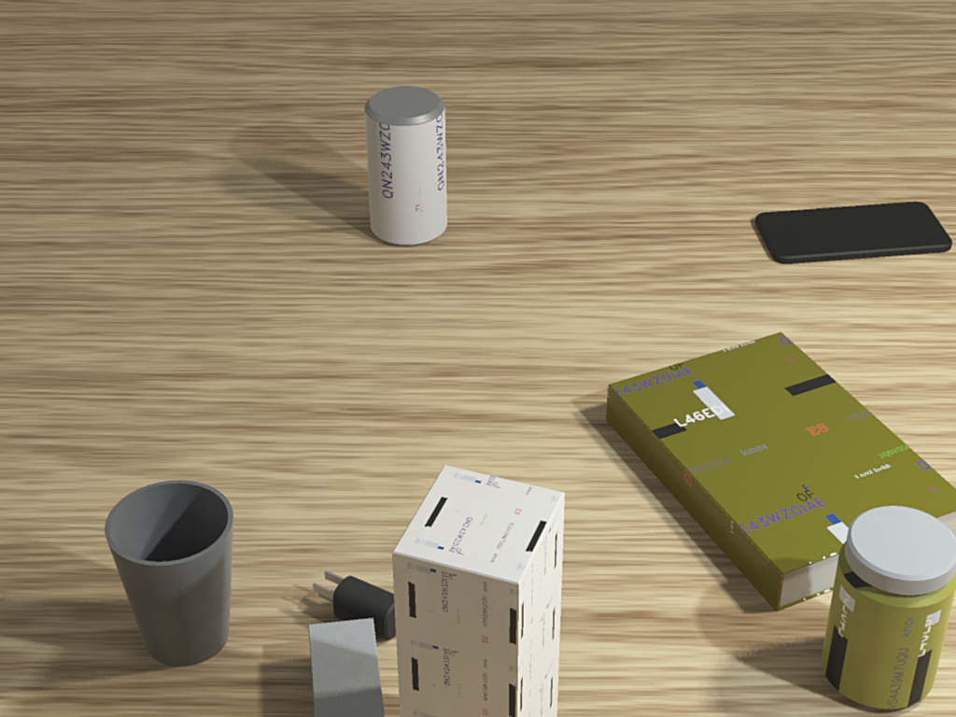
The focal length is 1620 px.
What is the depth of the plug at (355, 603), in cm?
98.8
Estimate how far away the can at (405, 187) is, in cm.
135.5
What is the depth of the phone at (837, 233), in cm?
142.1
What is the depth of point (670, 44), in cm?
169.8
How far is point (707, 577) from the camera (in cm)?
104.9
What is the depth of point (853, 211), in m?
1.405
